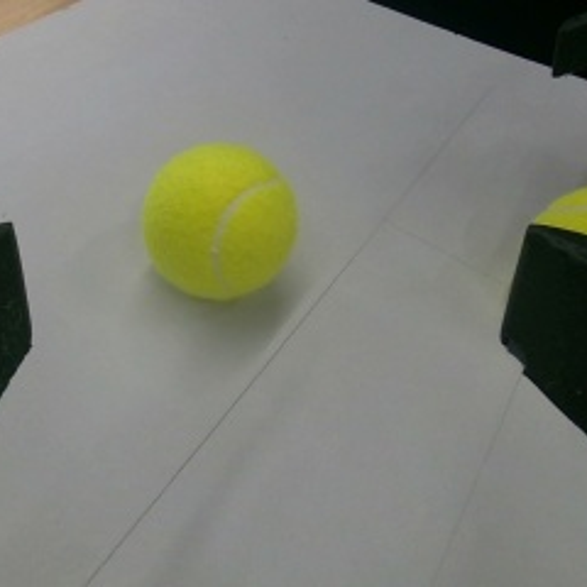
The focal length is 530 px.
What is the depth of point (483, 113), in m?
0.369
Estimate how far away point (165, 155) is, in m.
0.309
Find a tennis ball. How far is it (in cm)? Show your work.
Pixel: (218, 209)
Endpoints: (218, 143), (218, 299)
Apparent size = 299 - 143 = 156 px
Physical size ≈ 6.3 cm
Distance = focal length · physical size / apparent size = 530 · 6.3 / 156 = 21.4 cm
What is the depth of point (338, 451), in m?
0.205
